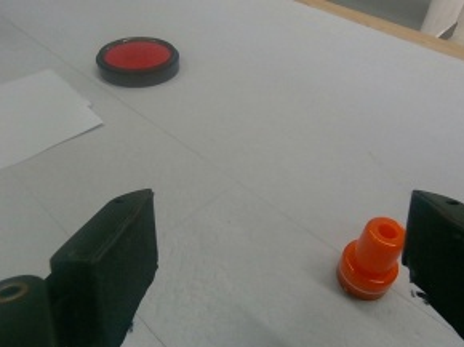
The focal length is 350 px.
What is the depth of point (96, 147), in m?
0.229
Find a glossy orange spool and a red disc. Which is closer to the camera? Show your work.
Glossy orange spool: pixel (368, 264), depth ~ 15.3 cm
Red disc: pixel (133, 55), depth ~ 29.8 cm
Comparison: 15.3 < 29.8
Answer: glossy orange spool
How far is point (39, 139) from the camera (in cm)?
23.2
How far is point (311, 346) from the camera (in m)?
0.149
